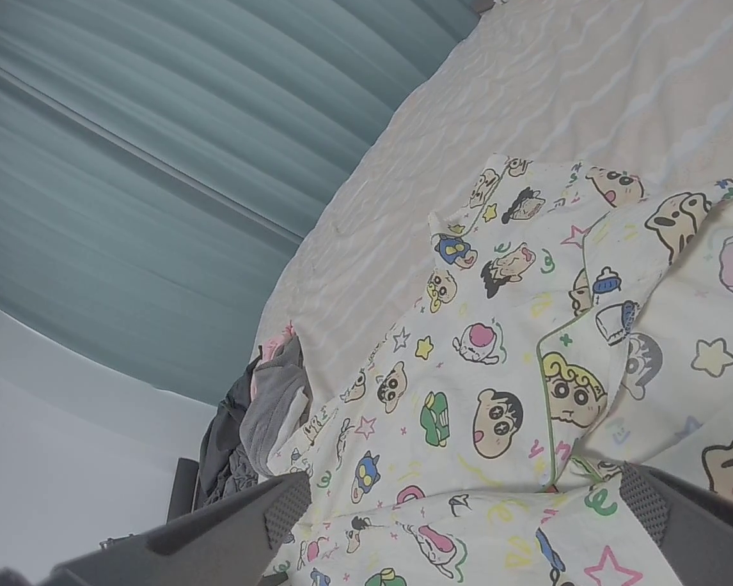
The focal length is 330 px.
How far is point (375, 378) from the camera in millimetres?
377

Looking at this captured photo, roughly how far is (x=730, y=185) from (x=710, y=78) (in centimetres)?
14.1

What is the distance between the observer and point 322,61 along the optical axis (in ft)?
4.143

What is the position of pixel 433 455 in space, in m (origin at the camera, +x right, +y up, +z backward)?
(0.051, -0.136, -0.255)

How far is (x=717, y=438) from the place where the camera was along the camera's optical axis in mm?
80

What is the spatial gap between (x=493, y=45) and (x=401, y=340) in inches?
27.89

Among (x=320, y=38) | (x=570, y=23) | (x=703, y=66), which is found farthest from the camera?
(x=320, y=38)

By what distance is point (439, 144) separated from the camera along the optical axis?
1.914ft

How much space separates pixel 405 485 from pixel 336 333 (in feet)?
1.148

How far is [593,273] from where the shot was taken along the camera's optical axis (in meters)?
0.176

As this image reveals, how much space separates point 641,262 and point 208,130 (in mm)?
1694

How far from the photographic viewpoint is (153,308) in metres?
1.917

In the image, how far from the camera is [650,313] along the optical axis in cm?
14.1

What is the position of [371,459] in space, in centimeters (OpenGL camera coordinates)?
(-0.1, -17.0, -32.2)

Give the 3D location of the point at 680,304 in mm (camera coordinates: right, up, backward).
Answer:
(167, -4, -127)

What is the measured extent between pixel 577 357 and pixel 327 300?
60.7 centimetres

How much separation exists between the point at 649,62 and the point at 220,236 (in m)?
1.811

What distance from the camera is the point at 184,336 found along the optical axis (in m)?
2.057

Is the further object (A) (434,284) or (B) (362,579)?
(A) (434,284)

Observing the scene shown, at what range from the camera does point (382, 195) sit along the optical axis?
0.741m

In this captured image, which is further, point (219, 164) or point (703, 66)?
point (219, 164)

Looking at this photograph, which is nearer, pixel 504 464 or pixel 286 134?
pixel 504 464

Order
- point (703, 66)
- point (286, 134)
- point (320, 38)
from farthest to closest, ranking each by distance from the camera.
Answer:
point (286, 134), point (320, 38), point (703, 66)
